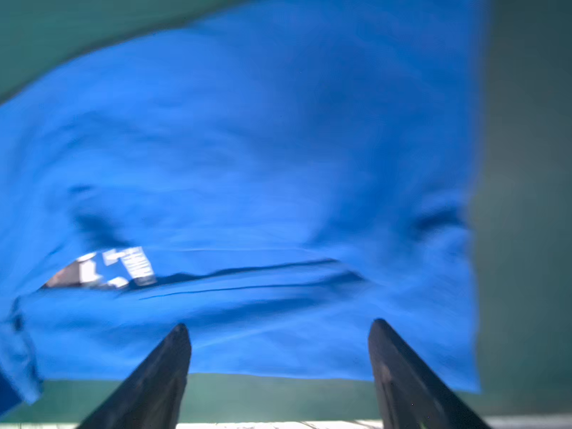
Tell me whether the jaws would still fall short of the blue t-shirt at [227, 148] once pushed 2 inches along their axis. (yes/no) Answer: yes
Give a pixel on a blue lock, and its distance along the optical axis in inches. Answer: not in the image
